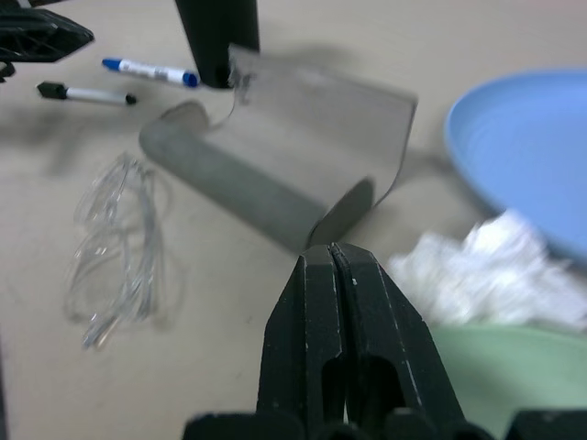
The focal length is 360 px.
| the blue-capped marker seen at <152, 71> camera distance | 33.9 centimeters. |
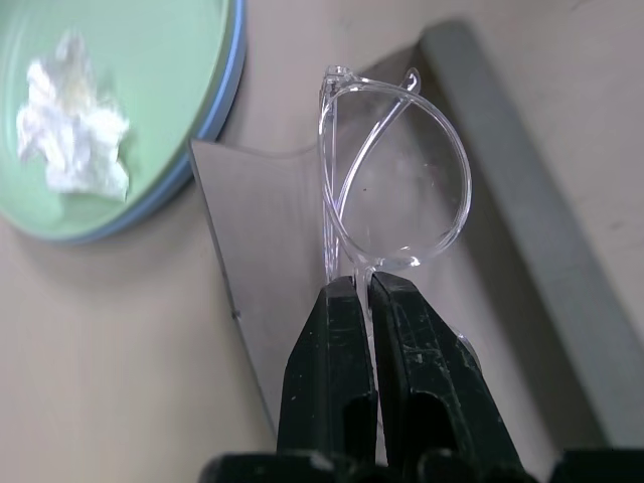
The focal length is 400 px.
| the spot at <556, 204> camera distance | 12.0 centimeters. |
